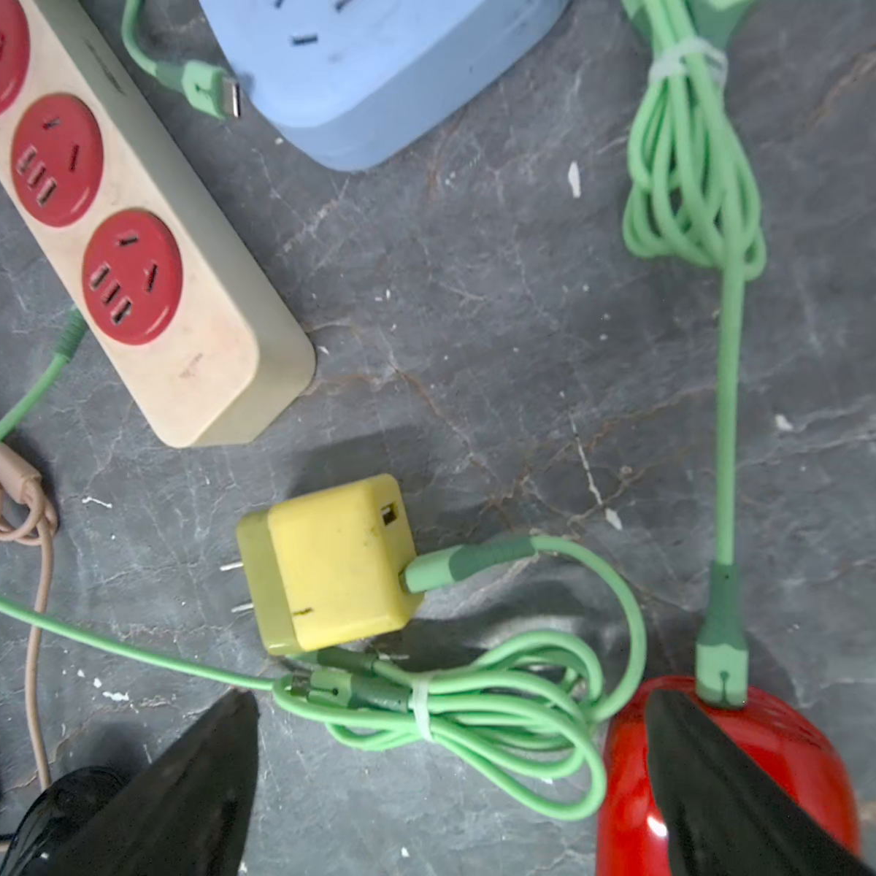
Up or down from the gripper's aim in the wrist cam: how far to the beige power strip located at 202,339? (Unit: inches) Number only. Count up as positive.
1.9
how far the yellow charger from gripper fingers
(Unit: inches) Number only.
2.3
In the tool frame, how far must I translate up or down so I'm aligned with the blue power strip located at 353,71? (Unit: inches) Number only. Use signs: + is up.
4.3
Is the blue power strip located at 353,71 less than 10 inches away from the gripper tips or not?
yes
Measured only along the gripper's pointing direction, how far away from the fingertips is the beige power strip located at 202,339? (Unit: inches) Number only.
3.0
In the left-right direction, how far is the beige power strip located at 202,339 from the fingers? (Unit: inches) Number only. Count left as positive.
2.9
